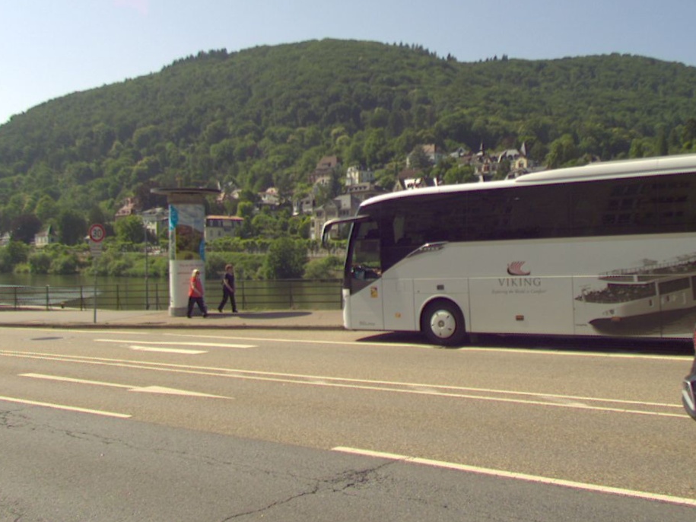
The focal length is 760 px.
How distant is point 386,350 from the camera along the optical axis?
54.2ft

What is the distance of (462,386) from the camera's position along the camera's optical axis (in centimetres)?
1047

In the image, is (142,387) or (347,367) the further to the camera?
(347,367)

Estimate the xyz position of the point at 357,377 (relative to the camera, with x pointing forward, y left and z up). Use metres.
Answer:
(11.84, -0.14, -1.78)

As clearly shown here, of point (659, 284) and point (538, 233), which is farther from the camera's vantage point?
point (538, 233)

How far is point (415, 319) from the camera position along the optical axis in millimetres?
17071

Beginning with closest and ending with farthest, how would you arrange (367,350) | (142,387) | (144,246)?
(142,387), (367,350), (144,246)

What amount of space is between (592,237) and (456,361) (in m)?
3.67

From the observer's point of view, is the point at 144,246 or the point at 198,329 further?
the point at 144,246

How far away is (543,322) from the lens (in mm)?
15517

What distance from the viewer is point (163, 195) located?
84.3ft

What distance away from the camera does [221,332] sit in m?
22.1

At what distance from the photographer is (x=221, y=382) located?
37.6 feet

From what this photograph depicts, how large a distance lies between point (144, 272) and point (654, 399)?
24492 mm

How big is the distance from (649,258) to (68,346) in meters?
13.6

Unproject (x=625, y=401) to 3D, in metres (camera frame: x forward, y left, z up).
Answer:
(9.03, -3.31, -1.63)

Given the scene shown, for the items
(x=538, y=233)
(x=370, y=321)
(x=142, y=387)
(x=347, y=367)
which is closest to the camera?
(x=142, y=387)

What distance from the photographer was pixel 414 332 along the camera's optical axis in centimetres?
1707

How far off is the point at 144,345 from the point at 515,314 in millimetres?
8955

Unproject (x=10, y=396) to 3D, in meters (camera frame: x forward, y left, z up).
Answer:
(10.15, 4.52, -1.77)

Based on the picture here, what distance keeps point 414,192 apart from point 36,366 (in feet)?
28.2

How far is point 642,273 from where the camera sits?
47.2ft

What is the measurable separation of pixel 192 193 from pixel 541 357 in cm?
1433
